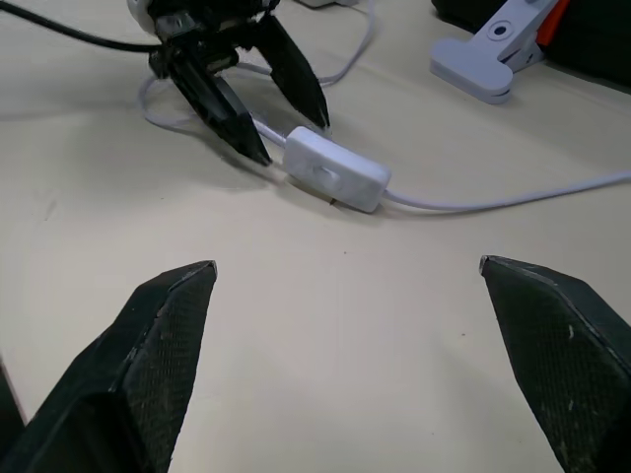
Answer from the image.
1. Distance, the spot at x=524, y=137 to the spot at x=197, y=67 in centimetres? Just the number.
22.9
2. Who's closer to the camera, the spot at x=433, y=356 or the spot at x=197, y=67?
spot at x=433, y=356
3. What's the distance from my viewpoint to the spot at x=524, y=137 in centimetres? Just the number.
28.1
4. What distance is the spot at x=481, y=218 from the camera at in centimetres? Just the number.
22.3
